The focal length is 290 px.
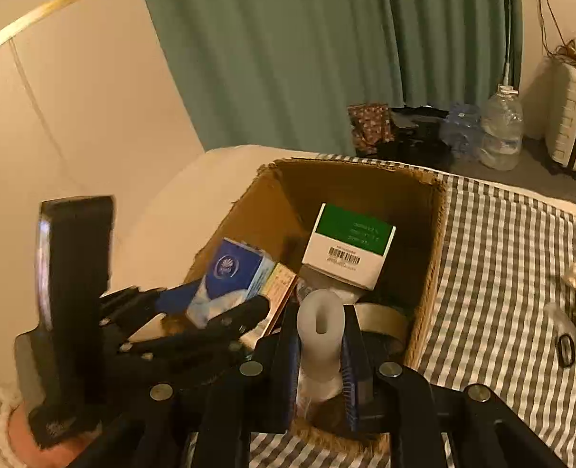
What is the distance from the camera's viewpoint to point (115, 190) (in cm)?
56.9

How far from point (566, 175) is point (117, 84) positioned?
198.8cm

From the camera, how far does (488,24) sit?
3.575 feet

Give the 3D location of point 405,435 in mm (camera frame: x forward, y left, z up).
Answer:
(49, -24, -44)

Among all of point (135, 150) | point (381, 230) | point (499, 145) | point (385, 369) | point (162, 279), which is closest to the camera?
point (385, 369)

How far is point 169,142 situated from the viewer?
0.647 meters

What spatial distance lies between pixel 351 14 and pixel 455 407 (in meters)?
1.707

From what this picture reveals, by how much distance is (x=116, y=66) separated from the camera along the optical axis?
47.0cm

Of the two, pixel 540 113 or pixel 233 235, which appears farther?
pixel 540 113

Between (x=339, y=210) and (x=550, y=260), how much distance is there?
12.52 inches

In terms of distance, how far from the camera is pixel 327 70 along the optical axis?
43.55 inches

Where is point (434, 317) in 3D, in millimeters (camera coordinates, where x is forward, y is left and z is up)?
(312, -175, -102)

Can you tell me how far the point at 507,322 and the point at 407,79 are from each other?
6.248 ft

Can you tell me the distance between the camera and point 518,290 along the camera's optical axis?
285mm

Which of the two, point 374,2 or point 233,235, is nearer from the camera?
point 233,235

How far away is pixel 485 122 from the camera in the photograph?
1.144 metres

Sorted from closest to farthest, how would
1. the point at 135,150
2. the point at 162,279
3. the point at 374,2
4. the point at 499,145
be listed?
the point at 162,279, the point at 135,150, the point at 499,145, the point at 374,2

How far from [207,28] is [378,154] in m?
1.029

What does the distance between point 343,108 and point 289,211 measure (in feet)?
3.562

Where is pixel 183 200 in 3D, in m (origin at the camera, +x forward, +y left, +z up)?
(0.638, 0.240, 0.077)

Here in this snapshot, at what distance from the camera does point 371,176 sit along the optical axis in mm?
306

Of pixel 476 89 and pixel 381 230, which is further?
pixel 476 89

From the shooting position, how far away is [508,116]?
1008 mm
